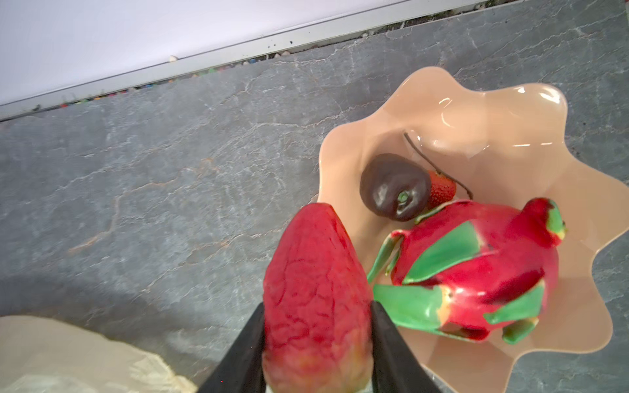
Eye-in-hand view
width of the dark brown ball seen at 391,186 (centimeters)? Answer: I'd estimate 5.9 cm.
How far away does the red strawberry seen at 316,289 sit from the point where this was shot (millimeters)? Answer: It's roughly 78 mm from the lens.
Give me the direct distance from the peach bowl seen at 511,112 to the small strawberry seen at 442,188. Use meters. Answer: I get 0.079 m.
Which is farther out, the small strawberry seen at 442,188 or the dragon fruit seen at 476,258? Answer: The small strawberry is the more distant one.
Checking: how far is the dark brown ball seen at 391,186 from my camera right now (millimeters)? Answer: Roughly 186 mm.
